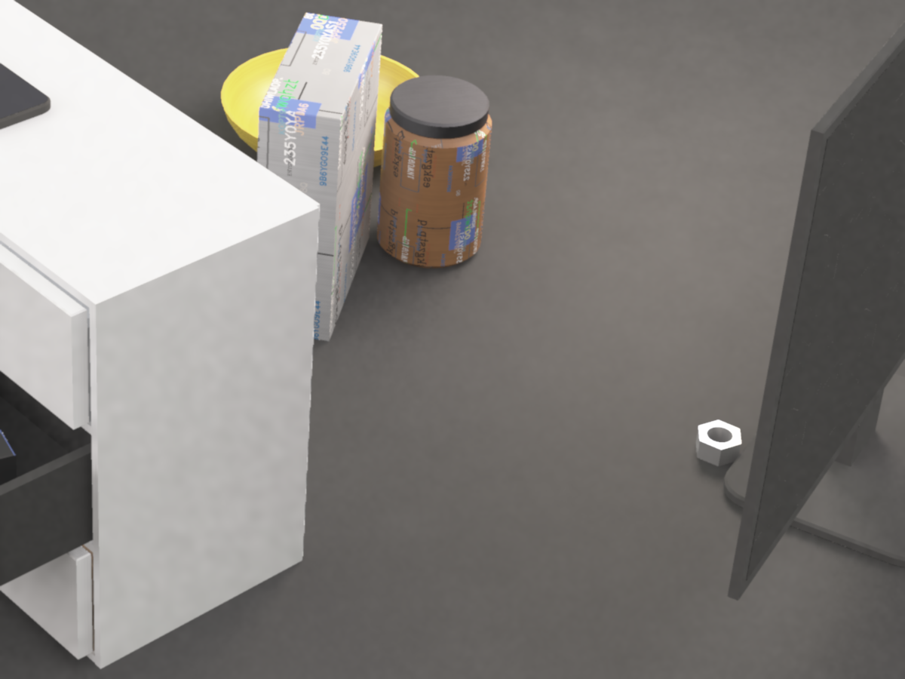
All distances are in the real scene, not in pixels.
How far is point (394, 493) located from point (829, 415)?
1.114 feet

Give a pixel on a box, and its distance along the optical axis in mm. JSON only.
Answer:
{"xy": [327, 142], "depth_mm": 1938}

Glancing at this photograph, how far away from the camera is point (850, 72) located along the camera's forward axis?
2.473m

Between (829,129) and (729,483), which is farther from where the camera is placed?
(729,483)

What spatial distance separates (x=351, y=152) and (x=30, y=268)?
0.469m

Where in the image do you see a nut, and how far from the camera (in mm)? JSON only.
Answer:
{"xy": [718, 443], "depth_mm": 1946}

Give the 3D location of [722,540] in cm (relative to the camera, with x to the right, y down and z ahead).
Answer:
(20.1, 15.0, 187.8)

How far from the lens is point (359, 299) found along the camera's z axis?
6.882ft

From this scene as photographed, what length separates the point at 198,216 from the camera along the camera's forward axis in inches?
64.25

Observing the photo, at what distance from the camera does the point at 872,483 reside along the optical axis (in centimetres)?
193.0

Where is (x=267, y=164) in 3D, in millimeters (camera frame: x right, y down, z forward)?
(-144, -135, 1960)

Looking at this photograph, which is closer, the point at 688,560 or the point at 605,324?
the point at 688,560

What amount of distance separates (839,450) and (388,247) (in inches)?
18.93

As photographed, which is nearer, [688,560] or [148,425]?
[148,425]

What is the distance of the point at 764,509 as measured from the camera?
5.509 ft

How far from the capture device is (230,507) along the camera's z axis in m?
1.736

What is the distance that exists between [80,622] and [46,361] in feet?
0.670

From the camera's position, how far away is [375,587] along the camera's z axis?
1808 mm

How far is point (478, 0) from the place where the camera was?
2.538 m
